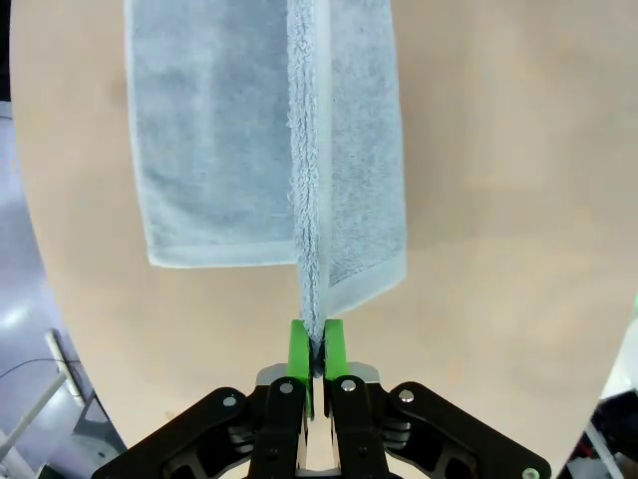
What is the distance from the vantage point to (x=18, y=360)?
159.5 cm

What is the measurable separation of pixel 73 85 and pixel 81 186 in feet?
0.283

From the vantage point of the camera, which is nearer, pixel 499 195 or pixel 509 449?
pixel 509 449

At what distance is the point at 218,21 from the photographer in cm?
20.9

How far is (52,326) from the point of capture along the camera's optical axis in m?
1.456

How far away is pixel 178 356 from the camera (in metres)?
0.312

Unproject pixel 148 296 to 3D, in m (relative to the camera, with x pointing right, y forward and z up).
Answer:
(-0.147, 0.291, -0.044)

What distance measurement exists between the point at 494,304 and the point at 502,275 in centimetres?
2.7

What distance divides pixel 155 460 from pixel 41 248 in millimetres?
313

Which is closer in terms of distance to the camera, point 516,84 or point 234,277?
point 516,84

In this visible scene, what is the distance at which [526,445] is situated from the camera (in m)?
0.344

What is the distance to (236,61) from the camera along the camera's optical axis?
220mm

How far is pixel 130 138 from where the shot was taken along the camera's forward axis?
242mm

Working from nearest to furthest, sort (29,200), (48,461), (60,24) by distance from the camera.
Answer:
(60,24) < (29,200) < (48,461)

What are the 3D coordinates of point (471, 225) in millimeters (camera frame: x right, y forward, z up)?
(114, 252, 16)

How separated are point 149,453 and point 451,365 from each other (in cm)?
28.1

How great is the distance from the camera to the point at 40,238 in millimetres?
278

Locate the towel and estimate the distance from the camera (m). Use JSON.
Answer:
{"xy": [219, 150], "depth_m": 0.243}
